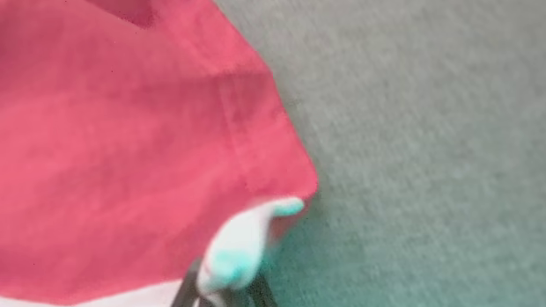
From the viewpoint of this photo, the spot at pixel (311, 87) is 14.7 cm away.
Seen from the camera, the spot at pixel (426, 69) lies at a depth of 14.5 cm.
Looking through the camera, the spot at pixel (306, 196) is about 11.5 cm away.
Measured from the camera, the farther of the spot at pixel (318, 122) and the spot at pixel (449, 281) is the spot at pixel (318, 122).
